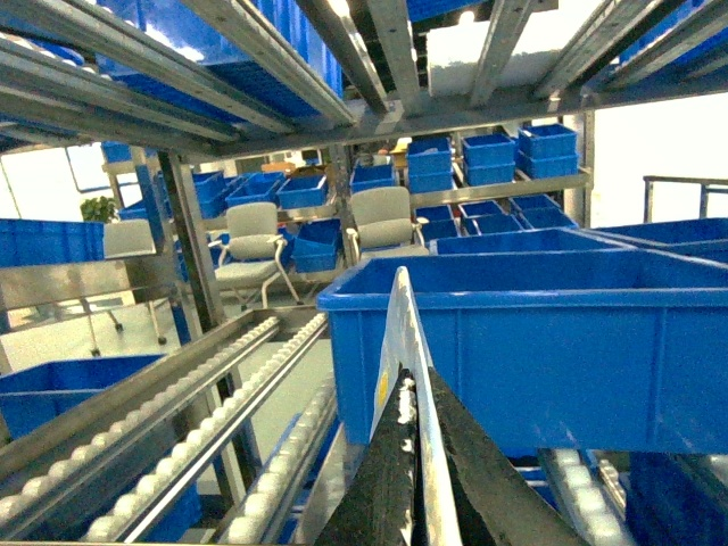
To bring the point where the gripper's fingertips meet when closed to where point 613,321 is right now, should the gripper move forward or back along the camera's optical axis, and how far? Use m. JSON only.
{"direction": "forward", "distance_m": 0.335}

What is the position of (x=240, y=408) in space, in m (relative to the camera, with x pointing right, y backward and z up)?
(-0.219, -0.737, -0.207)

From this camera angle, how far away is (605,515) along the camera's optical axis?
1.305 feet

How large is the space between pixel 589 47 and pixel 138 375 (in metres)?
0.956

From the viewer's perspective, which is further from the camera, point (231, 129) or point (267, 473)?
point (231, 129)

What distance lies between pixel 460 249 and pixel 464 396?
0.751 metres

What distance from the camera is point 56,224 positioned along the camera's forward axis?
3.379 ft

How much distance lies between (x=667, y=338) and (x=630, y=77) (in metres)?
0.743

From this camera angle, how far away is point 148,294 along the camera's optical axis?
1.101 metres

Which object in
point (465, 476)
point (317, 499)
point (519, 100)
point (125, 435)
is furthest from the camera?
point (519, 100)

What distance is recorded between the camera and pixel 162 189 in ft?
3.704

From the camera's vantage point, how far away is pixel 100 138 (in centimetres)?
77.9

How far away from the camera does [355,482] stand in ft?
0.221

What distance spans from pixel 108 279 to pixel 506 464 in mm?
1106

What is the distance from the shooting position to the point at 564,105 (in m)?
1.057

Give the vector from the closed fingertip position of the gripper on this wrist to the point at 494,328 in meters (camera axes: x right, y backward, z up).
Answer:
(0.109, -0.353, -0.024)

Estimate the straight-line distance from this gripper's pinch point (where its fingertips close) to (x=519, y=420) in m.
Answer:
0.420

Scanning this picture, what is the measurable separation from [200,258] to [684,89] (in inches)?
46.98

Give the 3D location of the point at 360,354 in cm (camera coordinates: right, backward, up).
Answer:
(-1.7, -48.2, -7.7)

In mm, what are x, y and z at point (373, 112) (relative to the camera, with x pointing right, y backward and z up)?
(-5, -1095, 409)

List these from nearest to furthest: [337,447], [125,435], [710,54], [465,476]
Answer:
[465,476], [337,447], [125,435], [710,54]

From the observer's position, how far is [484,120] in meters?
1.075

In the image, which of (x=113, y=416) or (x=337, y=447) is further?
(x=113, y=416)

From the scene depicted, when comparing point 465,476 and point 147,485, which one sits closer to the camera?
point 465,476

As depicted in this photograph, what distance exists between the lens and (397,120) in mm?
1093

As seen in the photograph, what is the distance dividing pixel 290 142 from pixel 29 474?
850mm

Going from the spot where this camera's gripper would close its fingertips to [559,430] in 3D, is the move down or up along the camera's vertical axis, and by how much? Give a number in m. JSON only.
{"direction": "down", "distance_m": 0.133}
